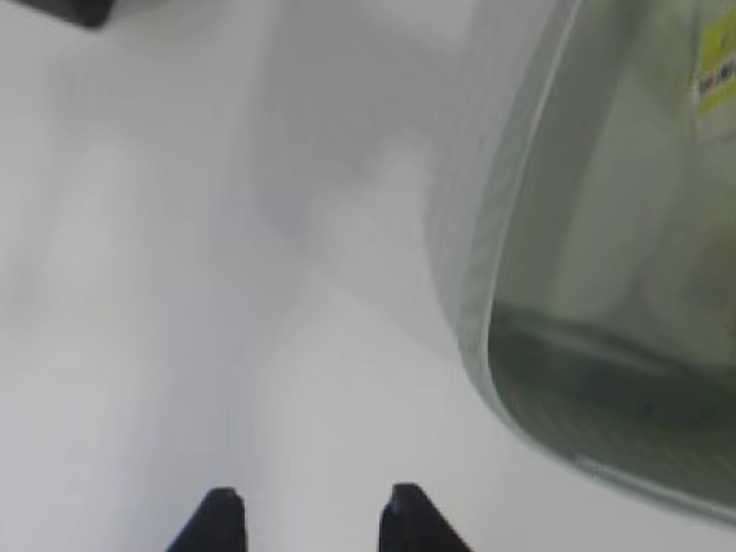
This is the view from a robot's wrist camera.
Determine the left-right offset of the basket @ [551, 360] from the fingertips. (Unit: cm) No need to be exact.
right 10 cm
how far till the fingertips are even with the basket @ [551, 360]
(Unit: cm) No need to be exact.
about 17 cm
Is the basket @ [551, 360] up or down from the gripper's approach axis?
down
